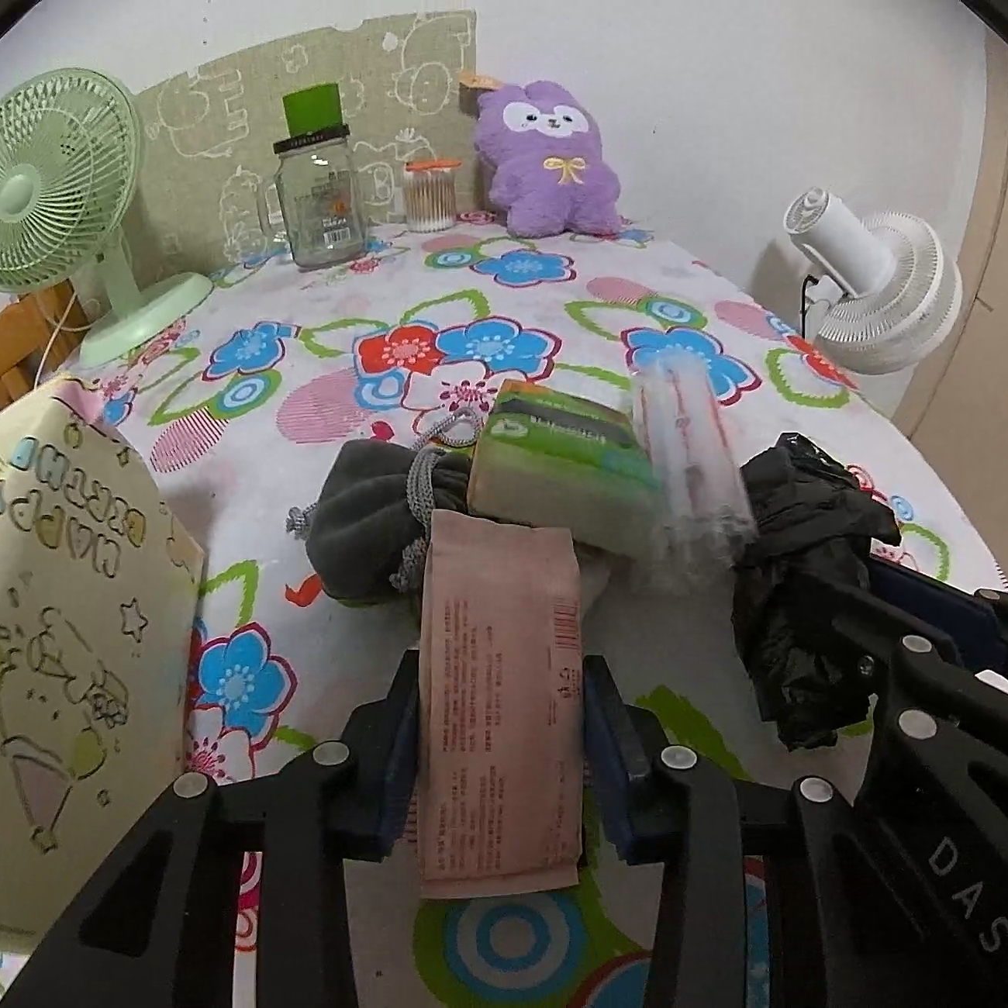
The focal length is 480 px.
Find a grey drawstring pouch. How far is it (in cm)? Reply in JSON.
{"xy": [371, 515], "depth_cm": 13.9}
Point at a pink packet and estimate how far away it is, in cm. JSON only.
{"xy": [498, 698], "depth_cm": 10.0}
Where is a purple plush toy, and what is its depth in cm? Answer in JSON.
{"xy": [549, 162], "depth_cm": 35.0}
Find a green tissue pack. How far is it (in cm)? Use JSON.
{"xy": [564, 464], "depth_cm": 12.3}
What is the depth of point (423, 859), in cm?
8.3
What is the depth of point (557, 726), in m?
0.102
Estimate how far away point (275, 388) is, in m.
0.244
